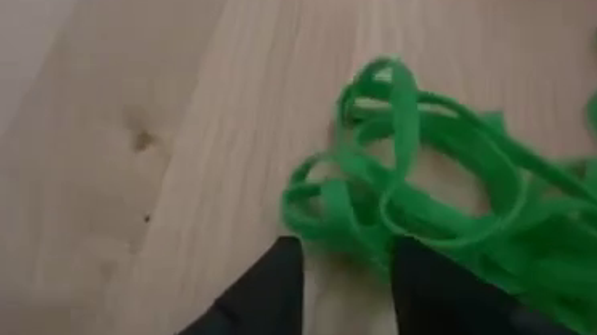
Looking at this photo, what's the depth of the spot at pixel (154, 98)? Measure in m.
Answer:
0.145m
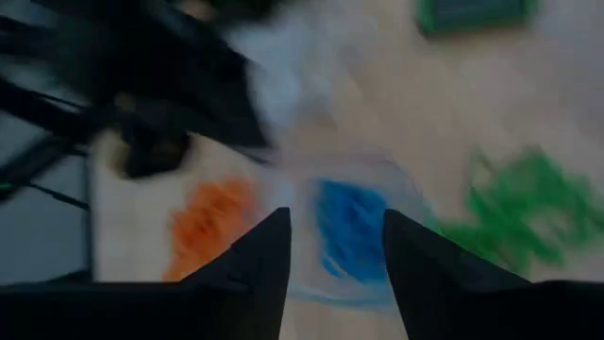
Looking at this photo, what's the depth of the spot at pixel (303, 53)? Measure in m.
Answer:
0.404m
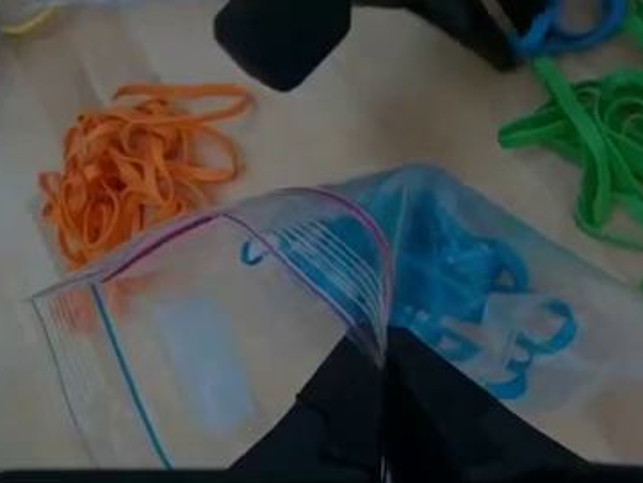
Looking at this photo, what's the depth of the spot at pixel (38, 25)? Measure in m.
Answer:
0.393m
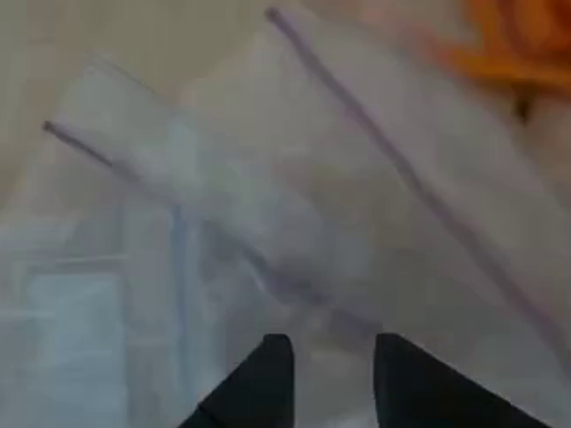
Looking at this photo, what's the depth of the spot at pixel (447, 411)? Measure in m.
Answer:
0.073m
